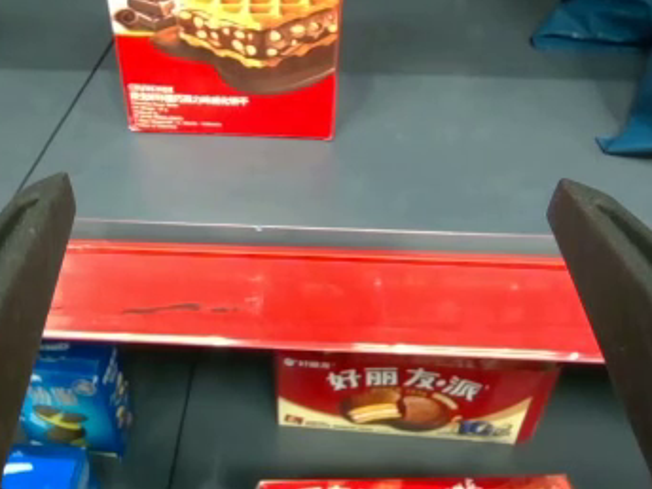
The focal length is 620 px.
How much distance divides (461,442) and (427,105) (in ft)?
1.42

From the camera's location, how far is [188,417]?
0.65 meters

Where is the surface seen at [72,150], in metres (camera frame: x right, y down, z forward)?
(-0.121, -0.045, 0.286)

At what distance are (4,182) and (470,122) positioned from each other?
8.89 inches

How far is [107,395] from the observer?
1.861ft

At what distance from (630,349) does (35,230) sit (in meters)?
0.10

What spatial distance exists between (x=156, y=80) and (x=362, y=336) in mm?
153

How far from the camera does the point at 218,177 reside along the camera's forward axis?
0.903 feet

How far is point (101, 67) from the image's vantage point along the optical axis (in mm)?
353

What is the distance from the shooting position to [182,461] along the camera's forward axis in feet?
2.02

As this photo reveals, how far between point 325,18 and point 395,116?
0.223 feet

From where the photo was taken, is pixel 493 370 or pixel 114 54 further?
pixel 493 370

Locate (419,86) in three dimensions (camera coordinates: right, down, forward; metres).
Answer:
(0.052, -0.089, 0.347)

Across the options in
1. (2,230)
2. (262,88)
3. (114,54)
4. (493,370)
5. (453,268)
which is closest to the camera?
(2,230)

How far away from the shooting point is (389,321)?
25.1 centimetres

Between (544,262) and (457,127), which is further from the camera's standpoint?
(457,127)

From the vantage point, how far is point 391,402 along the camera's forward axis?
63.1 cm

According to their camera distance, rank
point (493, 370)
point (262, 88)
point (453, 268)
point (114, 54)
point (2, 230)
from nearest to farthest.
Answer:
point (2, 230) → point (453, 268) → point (262, 88) → point (114, 54) → point (493, 370)

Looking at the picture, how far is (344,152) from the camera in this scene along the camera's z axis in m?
0.29

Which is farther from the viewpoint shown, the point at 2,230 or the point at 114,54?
the point at 114,54

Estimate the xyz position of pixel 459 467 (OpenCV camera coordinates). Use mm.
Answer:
(130, 219, 634)

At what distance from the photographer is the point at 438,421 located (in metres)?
0.64

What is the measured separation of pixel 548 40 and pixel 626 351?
13.41 inches
